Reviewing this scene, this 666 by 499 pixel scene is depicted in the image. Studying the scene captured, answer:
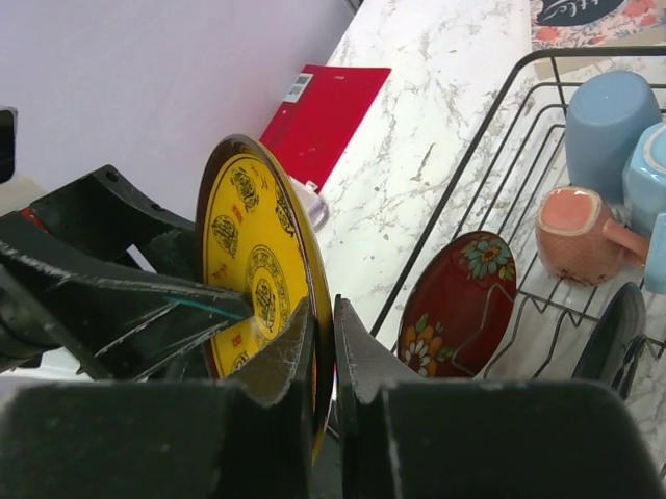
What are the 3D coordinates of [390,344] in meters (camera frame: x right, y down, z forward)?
(0.071, 0.112, 0.483)

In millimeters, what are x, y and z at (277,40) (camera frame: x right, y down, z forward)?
(-107, -417, 800)

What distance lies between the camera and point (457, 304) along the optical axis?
1.181ft

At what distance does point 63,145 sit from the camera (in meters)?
0.622

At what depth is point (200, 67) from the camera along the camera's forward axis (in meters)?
0.718

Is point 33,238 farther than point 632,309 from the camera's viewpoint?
No

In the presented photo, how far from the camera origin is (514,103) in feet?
1.701

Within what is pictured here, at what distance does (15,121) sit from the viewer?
0.214 meters

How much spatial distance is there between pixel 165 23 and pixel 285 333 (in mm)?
727

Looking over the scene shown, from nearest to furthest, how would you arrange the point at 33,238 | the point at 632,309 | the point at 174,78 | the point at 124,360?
the point at 33,238 < the point at 124,360 < the point at 632,309 < the point at 174,78

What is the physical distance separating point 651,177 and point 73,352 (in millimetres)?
368

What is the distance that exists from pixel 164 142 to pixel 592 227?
66.9 cm

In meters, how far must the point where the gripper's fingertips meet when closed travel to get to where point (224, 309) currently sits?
0.078

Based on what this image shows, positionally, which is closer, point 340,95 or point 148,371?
point 148,371

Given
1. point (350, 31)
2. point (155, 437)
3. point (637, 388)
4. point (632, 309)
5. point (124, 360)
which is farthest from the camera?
point (350, 31)

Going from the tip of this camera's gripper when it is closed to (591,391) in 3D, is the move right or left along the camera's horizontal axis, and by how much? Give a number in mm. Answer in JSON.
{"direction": "right", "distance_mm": 24}

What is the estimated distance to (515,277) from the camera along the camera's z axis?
0.395 meters

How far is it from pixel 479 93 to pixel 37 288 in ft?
1.826

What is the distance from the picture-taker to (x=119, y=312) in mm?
206

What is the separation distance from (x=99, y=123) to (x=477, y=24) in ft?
2.004

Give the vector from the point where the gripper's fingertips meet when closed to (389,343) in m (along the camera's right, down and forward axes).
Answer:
(0.072, 0.090, 0.336)

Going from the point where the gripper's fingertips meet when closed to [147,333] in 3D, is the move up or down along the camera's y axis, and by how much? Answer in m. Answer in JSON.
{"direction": "down", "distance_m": 0.022}

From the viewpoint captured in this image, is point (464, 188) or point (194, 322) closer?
point (194, 322)

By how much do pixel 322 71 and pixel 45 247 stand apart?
2.394 feet

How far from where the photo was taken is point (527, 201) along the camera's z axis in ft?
1.498

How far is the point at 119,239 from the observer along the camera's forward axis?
0.246m

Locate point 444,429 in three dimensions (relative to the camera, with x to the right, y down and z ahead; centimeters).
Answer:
(0.9, 1.4, 3.2)
